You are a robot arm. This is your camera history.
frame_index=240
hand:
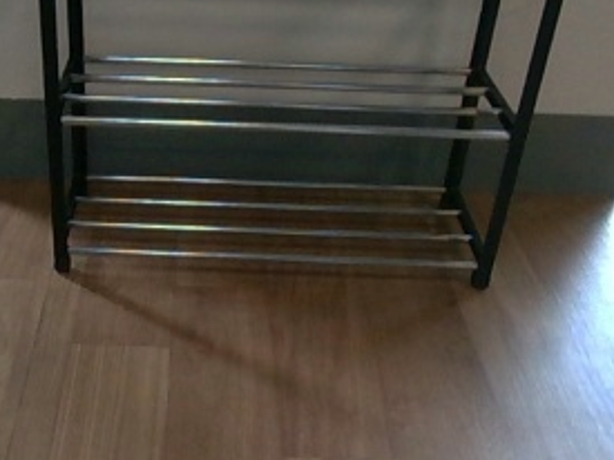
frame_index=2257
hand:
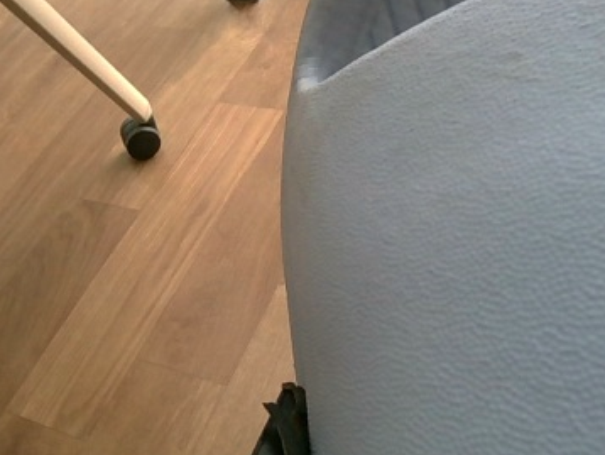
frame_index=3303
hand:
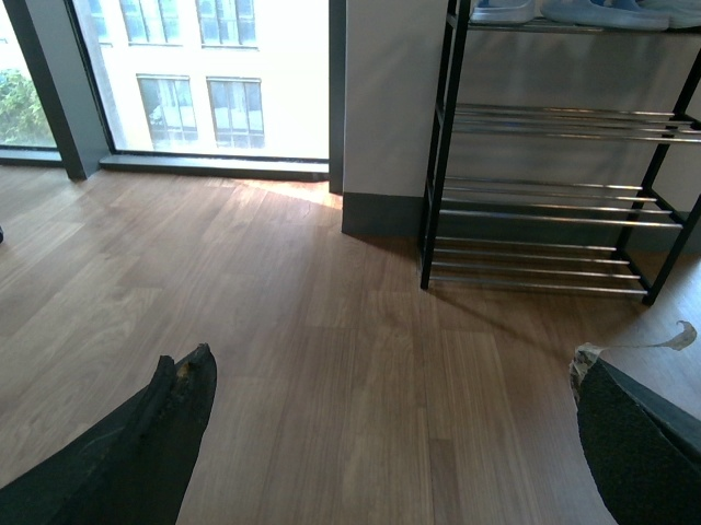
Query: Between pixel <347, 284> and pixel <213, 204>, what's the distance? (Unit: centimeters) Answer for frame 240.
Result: 21.3
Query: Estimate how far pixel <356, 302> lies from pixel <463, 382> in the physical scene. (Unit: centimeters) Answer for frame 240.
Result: 15.5
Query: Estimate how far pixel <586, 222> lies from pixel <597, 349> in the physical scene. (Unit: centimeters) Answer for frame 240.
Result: 26.1
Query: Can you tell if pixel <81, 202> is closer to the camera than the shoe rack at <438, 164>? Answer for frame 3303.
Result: nope
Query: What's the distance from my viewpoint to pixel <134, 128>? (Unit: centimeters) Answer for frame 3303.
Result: 163.3
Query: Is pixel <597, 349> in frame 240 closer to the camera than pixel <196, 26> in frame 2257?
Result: yep
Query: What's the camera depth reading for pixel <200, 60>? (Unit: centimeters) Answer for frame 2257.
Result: 111.5
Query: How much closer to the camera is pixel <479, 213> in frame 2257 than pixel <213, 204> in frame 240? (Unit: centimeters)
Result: 105.5
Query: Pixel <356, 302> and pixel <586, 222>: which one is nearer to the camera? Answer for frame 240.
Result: pixel <356, 302>
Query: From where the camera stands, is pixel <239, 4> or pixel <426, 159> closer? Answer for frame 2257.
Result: pixel <426, 159>
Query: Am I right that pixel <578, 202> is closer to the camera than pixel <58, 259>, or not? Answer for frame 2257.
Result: yep
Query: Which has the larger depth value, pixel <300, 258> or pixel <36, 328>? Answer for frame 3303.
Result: pixel <300, 258>
